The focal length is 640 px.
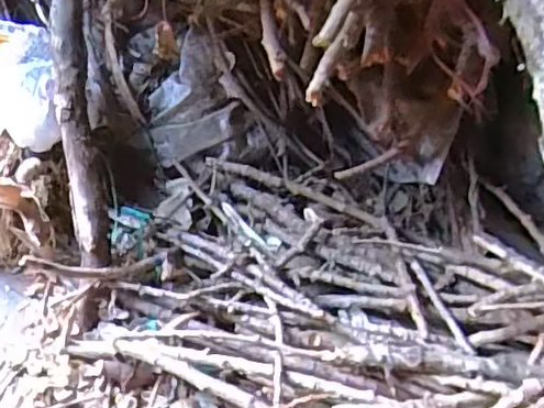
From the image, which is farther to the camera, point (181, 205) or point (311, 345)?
point (181, 205)

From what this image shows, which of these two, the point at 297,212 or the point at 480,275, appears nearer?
the point at 480,275

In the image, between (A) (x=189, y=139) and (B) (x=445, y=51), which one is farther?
(A) (x=189, y=139)

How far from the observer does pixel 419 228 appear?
3.472ft

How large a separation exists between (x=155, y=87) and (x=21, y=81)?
266 mm

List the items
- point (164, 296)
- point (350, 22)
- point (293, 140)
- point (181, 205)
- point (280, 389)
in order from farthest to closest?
point (293, 140) → point (181, 205) → point (164, 296) → point (280, 389) → point (350, 22)

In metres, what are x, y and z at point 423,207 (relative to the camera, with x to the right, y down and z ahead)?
(0.228, 0.002, 1.076)

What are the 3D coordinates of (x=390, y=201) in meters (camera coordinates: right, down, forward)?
(0.183, -0.006, 1.099)

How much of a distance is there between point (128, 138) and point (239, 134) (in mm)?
186

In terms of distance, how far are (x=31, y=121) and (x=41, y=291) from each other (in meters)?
0.232

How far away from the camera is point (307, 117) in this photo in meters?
1.089

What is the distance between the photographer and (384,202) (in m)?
1.103

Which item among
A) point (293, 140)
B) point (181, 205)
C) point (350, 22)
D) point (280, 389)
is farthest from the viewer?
point (293, 140)

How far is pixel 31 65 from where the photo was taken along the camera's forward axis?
849mm

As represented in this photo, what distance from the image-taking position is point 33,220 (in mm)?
806

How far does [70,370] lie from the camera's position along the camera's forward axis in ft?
2.523

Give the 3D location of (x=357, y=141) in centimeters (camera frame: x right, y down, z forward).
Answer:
(13.3, -10.4, 109.0)

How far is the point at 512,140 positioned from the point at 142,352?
1.978 feet

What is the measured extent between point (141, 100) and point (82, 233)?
0.331m

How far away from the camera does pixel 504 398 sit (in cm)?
64.8

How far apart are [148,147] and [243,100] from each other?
6.88 inches

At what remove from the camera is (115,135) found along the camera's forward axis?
1063 mm

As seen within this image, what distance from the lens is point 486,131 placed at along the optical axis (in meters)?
0.994
